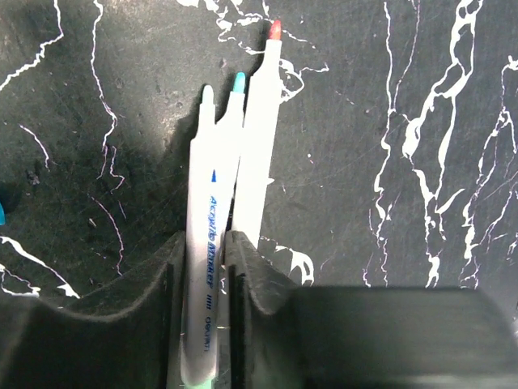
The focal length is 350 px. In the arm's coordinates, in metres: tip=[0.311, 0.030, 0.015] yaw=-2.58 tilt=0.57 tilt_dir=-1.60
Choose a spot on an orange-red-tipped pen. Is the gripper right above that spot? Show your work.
Orange-red-tipped pen: pixel (274, 32)
Where the gripper would land: (206, 238)
Offset right in the picture ≈ 0.027 m
Offset up in the picture ≈ 0.080 m
Picture right, in the arm's axes = (cos(yaw), sin(yaw)) = (cos(-2.58), sin(-2.58)) = (-0.846, -0.533)
Picture up, in the arm's axes = (-sin(yaw), cos(yaw)) = (0.533, -0.846)
Move = offset right × picture right + offset up × picture up = 0.027 × (-0.846, -0.533) + 0.080 × (0.533, -0.846) = (0.020, -0.082) m
New position = tip + move = (0.311, 0.030) + (0.020, -0.082) = (0.331, -0.052) m
Length of the move = √(0.020² + (-0.082)²) = 0.084 m
Lined up (within 0.02 m)? 0.084 ≥ 0.02, so no
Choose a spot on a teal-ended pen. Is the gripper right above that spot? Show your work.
Teal-ended pen: pixel (214, 145)
Where the gripper would land: (206, 238)
Offset right in the picture ≈ 0.003 m
Offset up in the picture ≈ 0.041 m
Picture right, in the arm's axes = (cos(yaw), sin(yaw)) = (cos(-2.58), sin(-2.58)) = (-0.846, -0.533)
Picture up, in the arm's axes = (-sin(yaw), cos(yaw)) = (0.533, -0.846)
Move = offset right × picture right + offset up × picture up = 0.003 × (-0.846, -0.533) + 0.041 × (0.533, -0.846) = (0.019, -0.036) m
New position = tip + move = (0.311, 0.030) + (0.019, -0.036) = (0.330, -0.006) m
Length of the move = √(0.019² + (-0.036)²) = 0.041 m
Lined up (within 0.02 m)? 0.041 ≥ 0.02, so no
